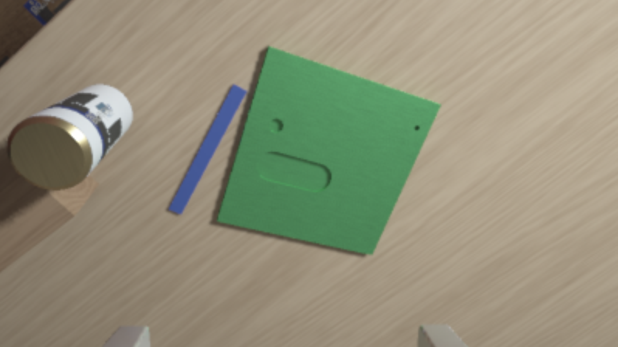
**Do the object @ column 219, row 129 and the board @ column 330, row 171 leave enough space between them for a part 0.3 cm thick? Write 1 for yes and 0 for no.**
1

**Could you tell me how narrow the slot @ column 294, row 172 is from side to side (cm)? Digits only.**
3.4

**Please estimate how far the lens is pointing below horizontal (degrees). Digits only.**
66

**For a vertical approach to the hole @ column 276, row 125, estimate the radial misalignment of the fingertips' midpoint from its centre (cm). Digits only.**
4.2

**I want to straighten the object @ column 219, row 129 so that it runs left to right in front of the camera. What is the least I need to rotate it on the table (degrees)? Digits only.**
59

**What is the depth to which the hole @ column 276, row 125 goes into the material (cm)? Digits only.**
0.4

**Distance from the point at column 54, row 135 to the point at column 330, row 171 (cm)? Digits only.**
26.7

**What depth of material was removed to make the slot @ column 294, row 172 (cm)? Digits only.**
0.4

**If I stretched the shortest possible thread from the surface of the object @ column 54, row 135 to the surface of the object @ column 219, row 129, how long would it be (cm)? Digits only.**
7.0

